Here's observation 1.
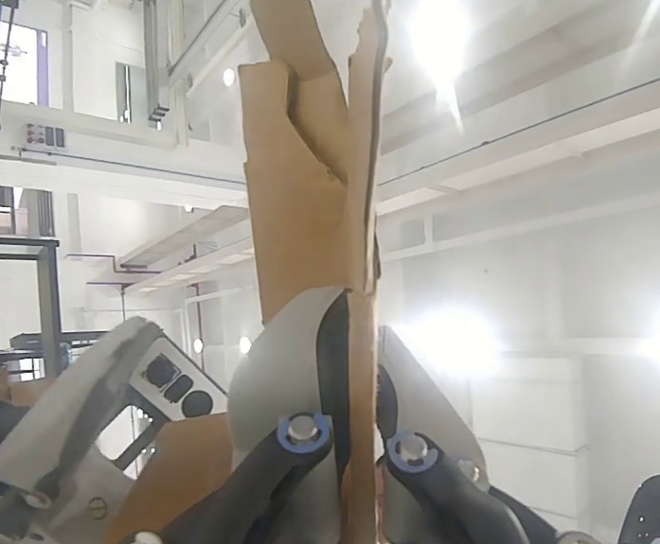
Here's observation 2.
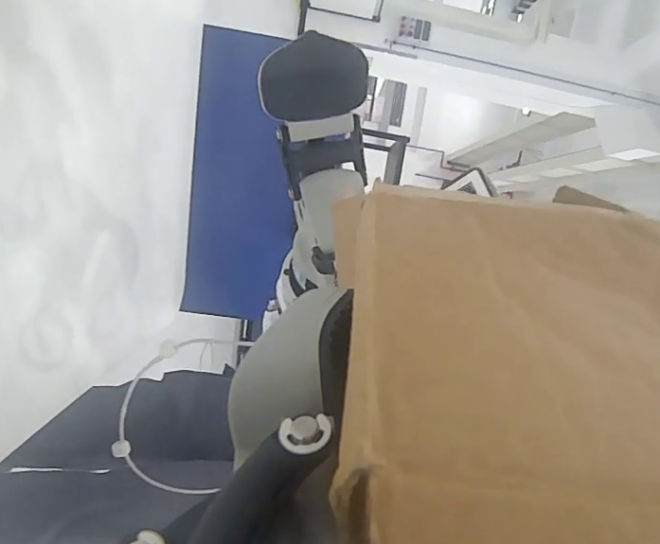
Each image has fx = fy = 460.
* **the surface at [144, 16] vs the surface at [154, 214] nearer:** the surface at [144, 16]
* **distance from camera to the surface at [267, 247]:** 0.7m
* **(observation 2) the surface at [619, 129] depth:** 6.6m
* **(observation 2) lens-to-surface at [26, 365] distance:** 0.3m
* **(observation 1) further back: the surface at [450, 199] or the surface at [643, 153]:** the surface at [450, 199]
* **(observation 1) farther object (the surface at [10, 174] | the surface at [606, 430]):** the surface at [10, 174]
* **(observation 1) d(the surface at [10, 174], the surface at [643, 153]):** 7.5m
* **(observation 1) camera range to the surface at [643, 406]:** 4.4m
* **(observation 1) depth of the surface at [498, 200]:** 6.0m
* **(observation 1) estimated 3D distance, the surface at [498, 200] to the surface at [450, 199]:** 0.8m
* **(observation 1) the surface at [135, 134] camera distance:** 6.9m
